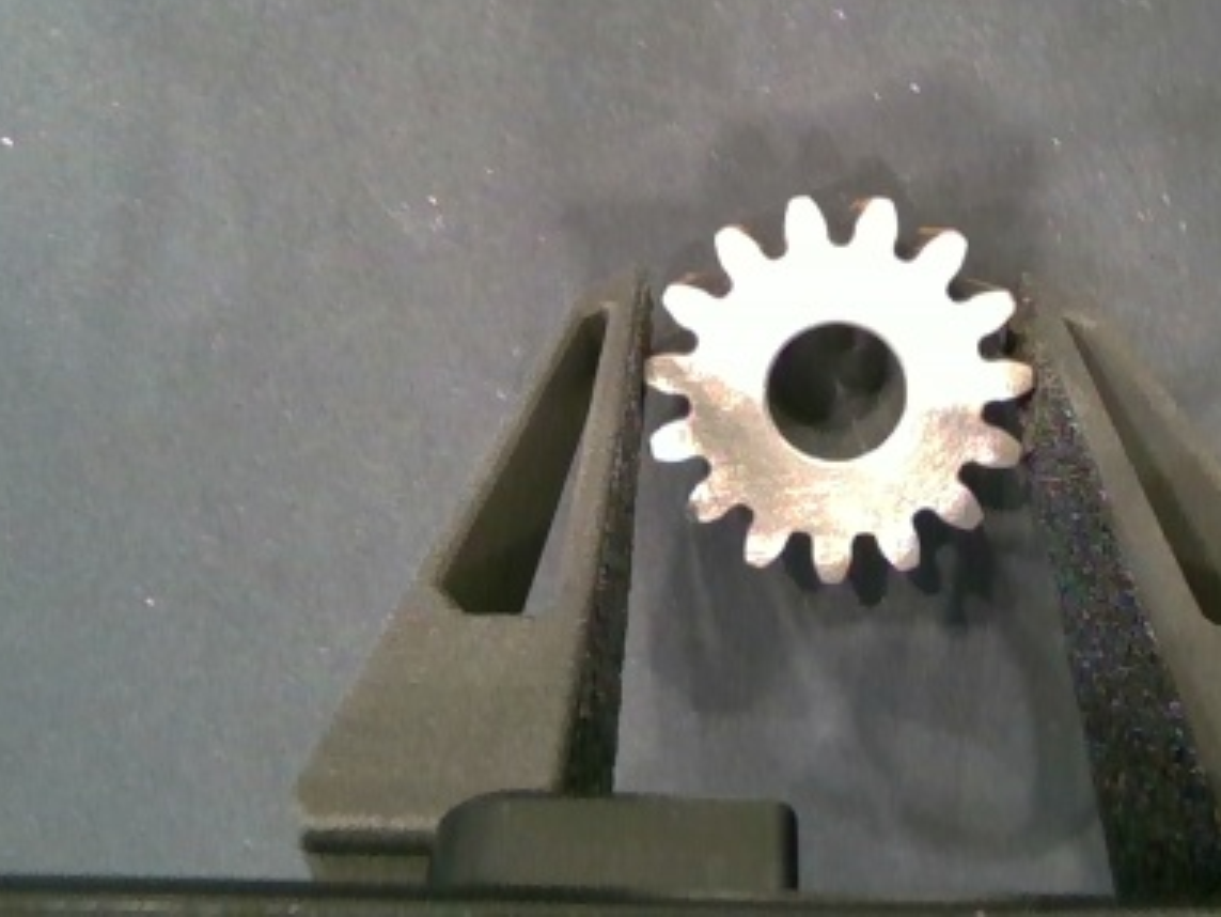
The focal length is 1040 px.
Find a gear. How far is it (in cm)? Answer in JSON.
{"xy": [838, 290], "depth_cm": 11.4}
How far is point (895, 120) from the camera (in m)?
0.136
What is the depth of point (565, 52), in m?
0.135
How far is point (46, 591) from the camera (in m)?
0.144
